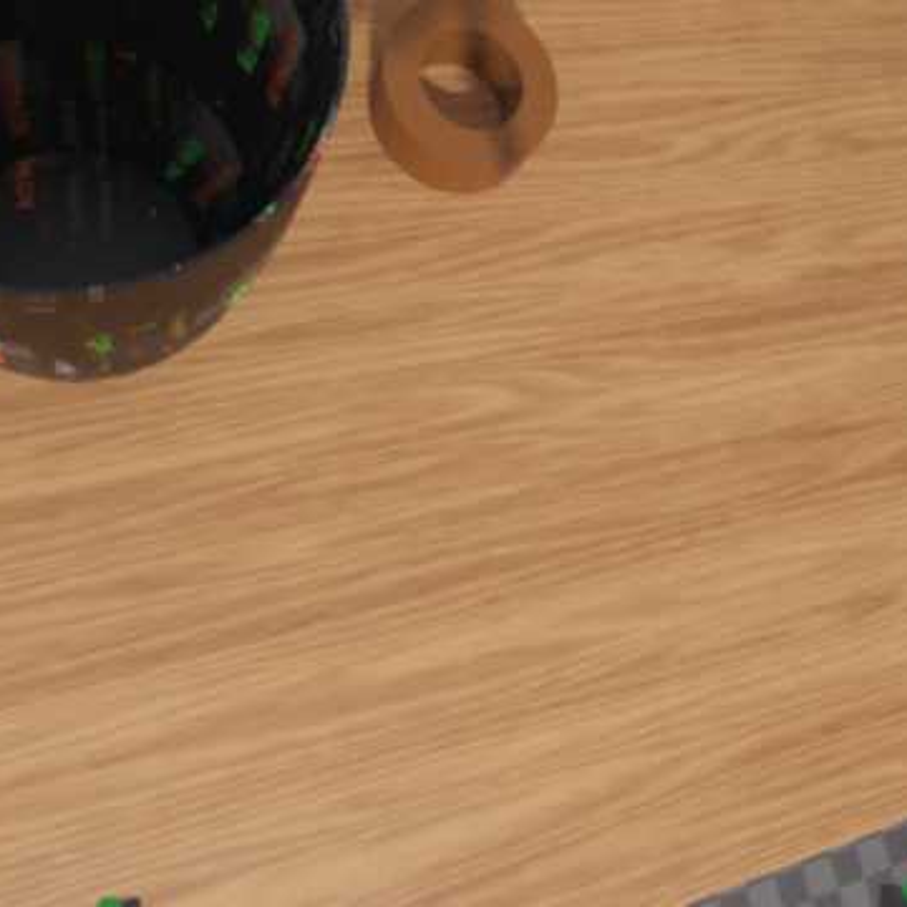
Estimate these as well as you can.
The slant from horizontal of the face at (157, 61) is 79 degrees.
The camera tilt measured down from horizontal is 69 degrees.
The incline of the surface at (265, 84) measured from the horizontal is 84 degrees.
